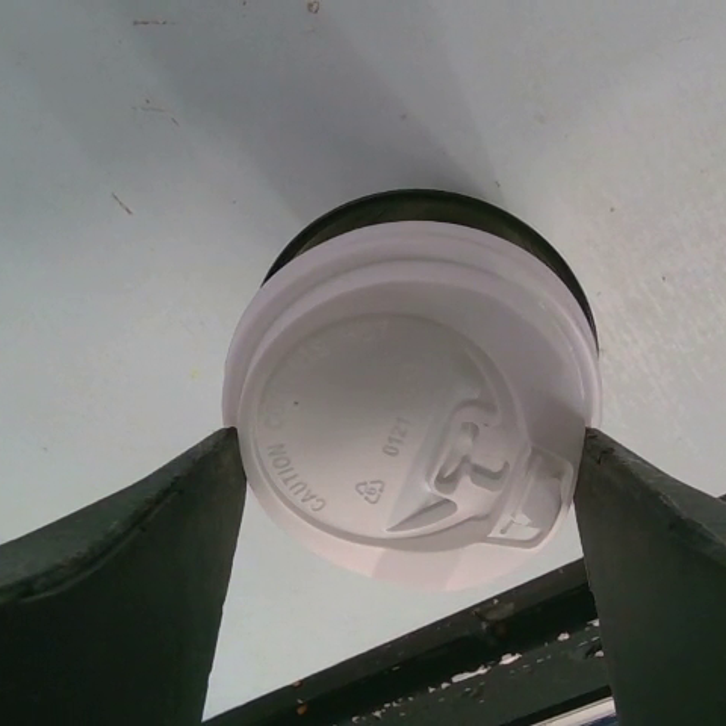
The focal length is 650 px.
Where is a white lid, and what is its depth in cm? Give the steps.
Pixel: (410, 404)
Edge pixels: (356, 569), (462, 227)
Size in the image = √((462 − 356)² + (569 − 227)²) = 358 px
Physical size ≈ 8.4 cm
Depth = focal length × physical size ÷ size in the image = 650 × 8.4 ÷ 358 = 15.3 cm
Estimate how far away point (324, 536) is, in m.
0.154
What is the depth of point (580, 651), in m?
0.317
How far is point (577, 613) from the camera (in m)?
0.313
